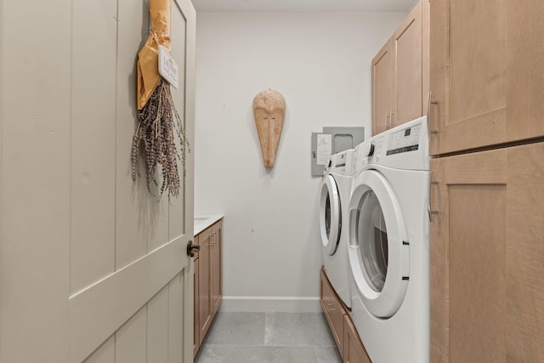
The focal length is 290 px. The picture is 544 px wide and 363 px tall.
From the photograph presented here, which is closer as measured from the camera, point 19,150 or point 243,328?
point 19,150

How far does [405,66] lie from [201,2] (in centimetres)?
172

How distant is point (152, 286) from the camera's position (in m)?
0.85

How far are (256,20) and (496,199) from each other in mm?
2517

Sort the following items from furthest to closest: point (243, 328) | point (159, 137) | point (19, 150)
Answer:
point (243, 328) > point (159, 137) > point (19, 150)

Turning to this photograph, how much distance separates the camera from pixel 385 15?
2545 mm

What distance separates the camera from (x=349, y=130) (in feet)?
8.43

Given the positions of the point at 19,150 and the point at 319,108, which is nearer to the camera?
the point at 19,150

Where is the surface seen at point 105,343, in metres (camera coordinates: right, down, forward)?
(-0.36, 0.35, 0.63)

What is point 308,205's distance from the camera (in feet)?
8.50

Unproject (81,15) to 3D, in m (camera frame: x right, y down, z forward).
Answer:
(-0.35, -0.30, 0.53)

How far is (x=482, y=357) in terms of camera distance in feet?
2.11

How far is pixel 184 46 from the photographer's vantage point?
3.60 feet

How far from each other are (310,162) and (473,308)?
6.49 ft

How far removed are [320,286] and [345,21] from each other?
2.34 metres

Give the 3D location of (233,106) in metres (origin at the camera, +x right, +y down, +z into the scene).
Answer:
(-0.35, -0.67, 2.60)

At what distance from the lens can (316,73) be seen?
2584 millimetres

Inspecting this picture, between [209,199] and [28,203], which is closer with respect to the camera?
[28,203]

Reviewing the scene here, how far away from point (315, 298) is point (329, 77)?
197cm

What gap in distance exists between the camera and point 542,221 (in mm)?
504

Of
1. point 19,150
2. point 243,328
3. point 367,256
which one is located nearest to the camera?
point 19,150

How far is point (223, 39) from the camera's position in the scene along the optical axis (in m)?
2.58

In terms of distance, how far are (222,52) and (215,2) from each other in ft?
1.25
